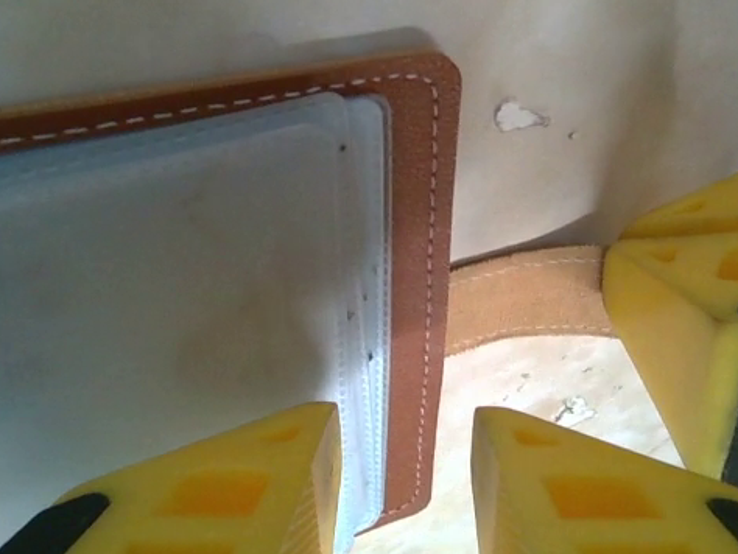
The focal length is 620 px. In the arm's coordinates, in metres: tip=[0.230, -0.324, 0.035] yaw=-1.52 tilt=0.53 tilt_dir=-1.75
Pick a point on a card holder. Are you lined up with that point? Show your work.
Card holder: at (421, 190)
Where the gripper would land: (363, 369)
Gap right in the image ~ 0.012 m
Gap up in the image ~ 0.032 m
Image right, in the arm's axes = (cos(yaw), sin(yaw)) = (cos(-1.52), sin(-1.52)) = (0.051, -0.999)
Image up, in the arm's axes = (-sin(yaw), cos(yaw)) = (0.999, 0.051)
Move = gap right * image right + gap up * image up = 0.012 * (0.051, -0.999) + 0.032 * (0.999, 0.051) = (0.033, -0.010) m
Goal = tip + move = (0.230, -0.324) + (0.033, -0.010) = (0.263, -0.334) m
Distance to move = sqrt(0.033**2 + (-0.010)**2) = 0.034 m
Lined up (within 0.02 m)? 0.034 >= 0.02, so no
